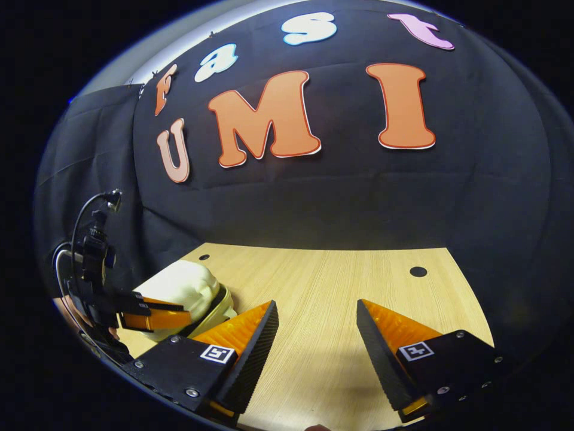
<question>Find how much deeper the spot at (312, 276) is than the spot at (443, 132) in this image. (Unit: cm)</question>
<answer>21.3 cm</answer>
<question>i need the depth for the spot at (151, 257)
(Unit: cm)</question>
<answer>101.8 cm</answer>
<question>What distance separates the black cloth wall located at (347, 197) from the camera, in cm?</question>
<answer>54.7 cm</answer>
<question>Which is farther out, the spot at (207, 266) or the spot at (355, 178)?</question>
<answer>the spot at (207, 266)</answer>
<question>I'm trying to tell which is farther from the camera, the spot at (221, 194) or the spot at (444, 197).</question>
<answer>the spot at (221, 194)</answer>
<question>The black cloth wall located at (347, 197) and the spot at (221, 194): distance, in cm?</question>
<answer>46.3 cm</answer>
